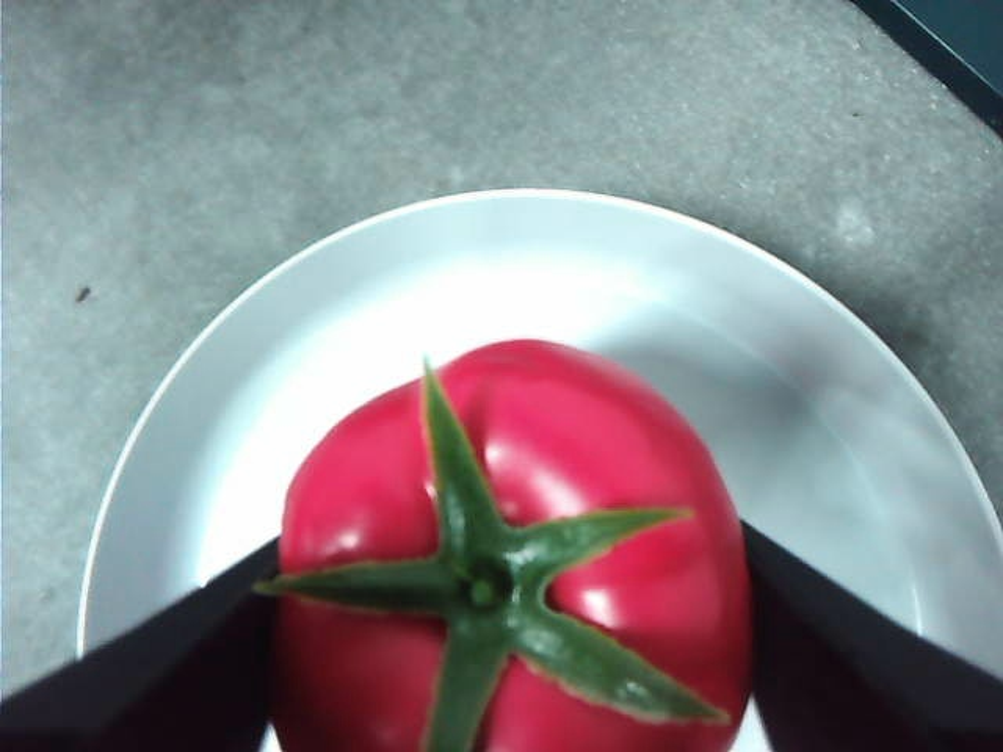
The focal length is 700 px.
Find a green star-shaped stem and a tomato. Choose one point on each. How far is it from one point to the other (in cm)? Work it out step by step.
Green star-shaped stem: pixel (489, 572), depth ≈ 8.3 cm
Tomato: pixel (517, 531), depth ≈ 8.4 cm
Gap in the image plane ≈ 0.6 cm
Depth gap = 8.4 − 8.3 = 0.1 cm
Total distance = √(gap in the image plane² + depth gap²) = √(0.6² + 0.1²) = 0.6 cm
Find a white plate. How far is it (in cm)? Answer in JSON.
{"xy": [837, 455], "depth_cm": 14.0}
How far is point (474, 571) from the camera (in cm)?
8.3
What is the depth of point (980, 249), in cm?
14.4
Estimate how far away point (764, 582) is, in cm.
9.9
